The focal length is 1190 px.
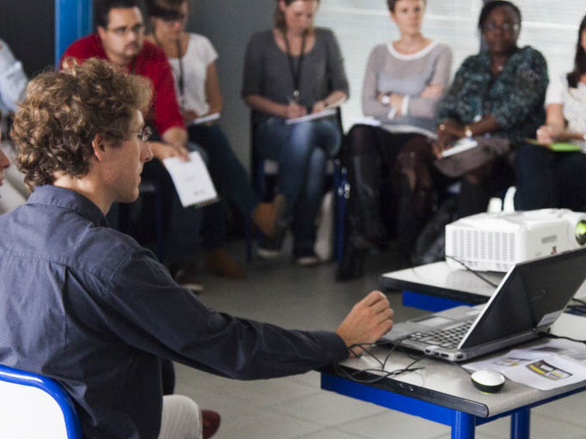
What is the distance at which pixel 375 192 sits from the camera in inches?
234

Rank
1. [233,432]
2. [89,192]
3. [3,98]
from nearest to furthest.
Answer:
[89,192]
[233,432]
[3,98]

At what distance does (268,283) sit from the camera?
19.4 feet

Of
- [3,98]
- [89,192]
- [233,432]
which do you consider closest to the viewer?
[89,192]

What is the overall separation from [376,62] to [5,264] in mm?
4622

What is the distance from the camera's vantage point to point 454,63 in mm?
6967

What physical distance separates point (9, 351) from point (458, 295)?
51.9 inches

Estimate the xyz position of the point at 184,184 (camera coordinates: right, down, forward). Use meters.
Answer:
(-0.51, -0.17, 5.61)

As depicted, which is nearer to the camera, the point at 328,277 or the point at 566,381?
the point at 566,381

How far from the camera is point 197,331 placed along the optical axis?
1.95m

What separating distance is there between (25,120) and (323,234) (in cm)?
436

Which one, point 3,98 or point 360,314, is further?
point 3,98

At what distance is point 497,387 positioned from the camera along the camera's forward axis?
2.09m

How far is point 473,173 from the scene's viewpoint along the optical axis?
5.72m

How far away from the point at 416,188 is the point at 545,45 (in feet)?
4.25

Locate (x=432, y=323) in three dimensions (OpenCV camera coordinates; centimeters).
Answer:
(29, 22, 251)

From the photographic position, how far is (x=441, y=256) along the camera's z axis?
567 centimetres

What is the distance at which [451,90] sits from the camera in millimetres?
6103

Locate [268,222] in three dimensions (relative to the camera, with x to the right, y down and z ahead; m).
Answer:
(-0.13, 0.02, 6.39)

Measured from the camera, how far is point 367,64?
6.41 m

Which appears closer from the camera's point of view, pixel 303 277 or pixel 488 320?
pixel 488 320

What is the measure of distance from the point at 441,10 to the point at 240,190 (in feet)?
5.59

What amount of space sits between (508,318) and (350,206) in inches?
145
